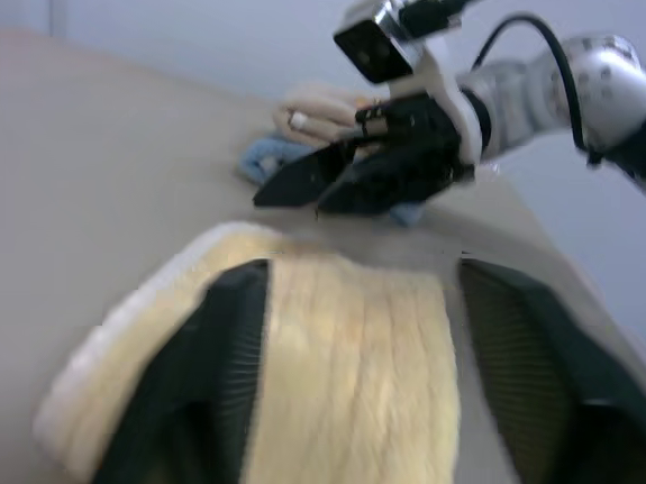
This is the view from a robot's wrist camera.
3D distance between the spot at x=360, y=289 and the spot at x=511, y=317:
15.5 centimetres.
Euclidean distance the spot at x=622, y=78 to the spot at x=291, y=129:
24.2 centimetres.
front-most of the spot at x=360, y=289, the spot at x=622, y=78:
The spot at x=360, y=289.
less depth (the spot at x=511, y=317 vs the spot at x=379, y=145):
The spot at x=511, y=317.
camera range to the spot at x=381, y=276:
25.7 centimetres.
distance camera to the spot at x=291, y=129:
38.7 centimetres.
the spot at x=287, y=284 distance from lens:
21.5 centimetres.
